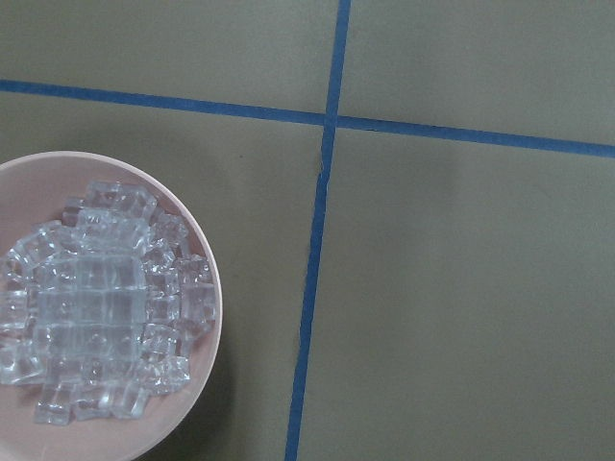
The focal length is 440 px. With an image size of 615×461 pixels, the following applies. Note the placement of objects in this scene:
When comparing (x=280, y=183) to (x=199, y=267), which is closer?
(x=199, y=267)

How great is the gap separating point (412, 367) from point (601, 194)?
0.213m

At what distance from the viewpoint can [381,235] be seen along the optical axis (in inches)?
14.60

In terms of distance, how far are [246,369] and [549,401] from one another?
0.819 ft

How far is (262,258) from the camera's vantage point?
1.217ft

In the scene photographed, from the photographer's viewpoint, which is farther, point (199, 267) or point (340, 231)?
point (340, 231)

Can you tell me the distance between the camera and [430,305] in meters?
0.368

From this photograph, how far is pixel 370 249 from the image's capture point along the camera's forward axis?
1.215 feet

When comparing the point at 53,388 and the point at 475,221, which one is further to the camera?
the point at 475,221

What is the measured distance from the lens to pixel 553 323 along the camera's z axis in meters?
0.366

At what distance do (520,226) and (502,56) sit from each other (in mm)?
145

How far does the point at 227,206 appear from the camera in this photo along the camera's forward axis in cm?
37.3

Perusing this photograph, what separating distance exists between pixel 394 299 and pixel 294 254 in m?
0.091

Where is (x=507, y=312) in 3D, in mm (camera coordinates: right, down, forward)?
(164, 69, 367)

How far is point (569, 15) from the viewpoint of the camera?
377 millimetres

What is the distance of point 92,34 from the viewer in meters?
0.383

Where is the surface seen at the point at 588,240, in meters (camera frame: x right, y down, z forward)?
(0.232, 0.010, 0.368)

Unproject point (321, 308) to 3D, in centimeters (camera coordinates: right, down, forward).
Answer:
(1.0, 6.6, 36.9)

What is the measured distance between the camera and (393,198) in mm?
372

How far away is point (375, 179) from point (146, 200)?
0.596 feet

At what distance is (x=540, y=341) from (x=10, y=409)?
0.407 m
